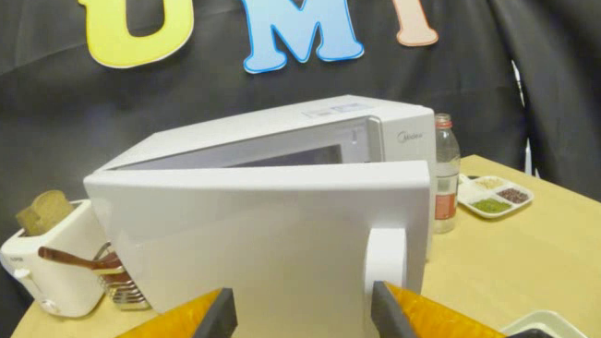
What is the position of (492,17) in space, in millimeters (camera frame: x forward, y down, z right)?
(827, -670, 764)

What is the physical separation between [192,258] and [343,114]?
26.3cm

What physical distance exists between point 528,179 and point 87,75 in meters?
1.21

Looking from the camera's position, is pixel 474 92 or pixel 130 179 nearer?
pixel 130 179

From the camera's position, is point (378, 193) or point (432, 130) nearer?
point (378, 193)

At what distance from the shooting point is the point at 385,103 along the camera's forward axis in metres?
0.42

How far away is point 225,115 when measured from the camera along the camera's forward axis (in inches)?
29.24

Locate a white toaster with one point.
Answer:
(54, 265)

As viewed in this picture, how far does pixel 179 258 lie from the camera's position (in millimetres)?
248

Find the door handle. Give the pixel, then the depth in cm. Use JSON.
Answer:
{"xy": [386, 258], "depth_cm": 14.9}

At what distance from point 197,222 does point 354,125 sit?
22.4 centimetres

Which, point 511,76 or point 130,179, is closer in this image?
point 130,179

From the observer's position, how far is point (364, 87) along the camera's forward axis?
83.7cm

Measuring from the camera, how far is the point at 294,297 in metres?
0.22

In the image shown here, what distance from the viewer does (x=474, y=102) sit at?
92.2 cm

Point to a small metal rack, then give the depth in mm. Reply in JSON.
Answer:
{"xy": [125, 288], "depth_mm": 388}

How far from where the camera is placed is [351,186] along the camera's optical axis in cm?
16.5

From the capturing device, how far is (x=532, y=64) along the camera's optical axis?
74.6 cm

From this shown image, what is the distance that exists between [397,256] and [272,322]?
17.6 centimetres

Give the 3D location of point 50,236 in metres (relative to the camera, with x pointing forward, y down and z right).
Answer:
(0.335, 0.130, -0.403)
